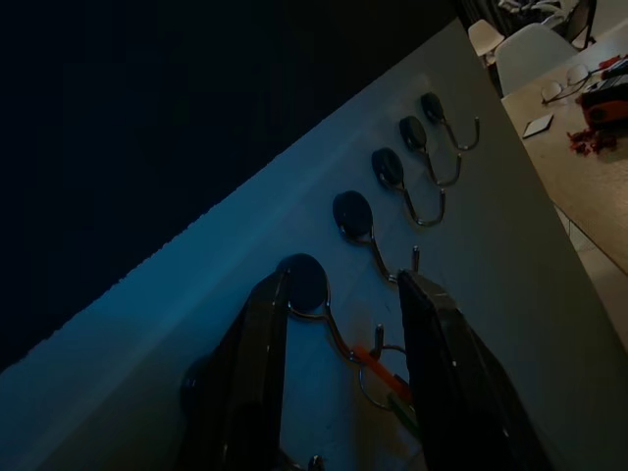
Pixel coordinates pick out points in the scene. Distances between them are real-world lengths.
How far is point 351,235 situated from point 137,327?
9.3 cm

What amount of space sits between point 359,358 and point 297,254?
0.135 ft

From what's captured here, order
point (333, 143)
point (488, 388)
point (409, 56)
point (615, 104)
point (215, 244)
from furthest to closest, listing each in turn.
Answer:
point (615, 104) → point (409, 56) → point (333, 143) → point (215, 244) → point (488, 388)

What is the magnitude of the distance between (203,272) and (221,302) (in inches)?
0.40

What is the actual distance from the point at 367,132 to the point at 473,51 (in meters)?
0.229

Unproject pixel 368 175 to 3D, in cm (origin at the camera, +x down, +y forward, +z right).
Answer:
(-2.9, 19.0, 2.6)

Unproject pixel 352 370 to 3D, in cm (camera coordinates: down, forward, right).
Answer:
(4.5, 13.1, 1.3)

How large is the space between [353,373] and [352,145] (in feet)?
0.344

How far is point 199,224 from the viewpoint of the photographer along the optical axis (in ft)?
0.373

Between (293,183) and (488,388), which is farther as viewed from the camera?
(293,183)

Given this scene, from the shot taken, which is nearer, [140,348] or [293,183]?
[140,348]

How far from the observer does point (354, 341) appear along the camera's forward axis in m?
0.135

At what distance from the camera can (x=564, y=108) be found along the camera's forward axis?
837mm

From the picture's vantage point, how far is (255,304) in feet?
0.286

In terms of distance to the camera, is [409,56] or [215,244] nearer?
[215,244]

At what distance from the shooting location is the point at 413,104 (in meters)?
0.249

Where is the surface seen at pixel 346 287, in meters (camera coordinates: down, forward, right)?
(0.018, 0.141, 0.012)

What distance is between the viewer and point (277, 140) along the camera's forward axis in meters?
0.148

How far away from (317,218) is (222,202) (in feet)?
0.145

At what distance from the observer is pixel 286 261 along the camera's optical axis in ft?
0.436

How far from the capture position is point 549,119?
0.840 meters

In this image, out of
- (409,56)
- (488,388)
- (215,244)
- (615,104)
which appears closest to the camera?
(488,388)

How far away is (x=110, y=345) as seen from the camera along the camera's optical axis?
3.51 inches
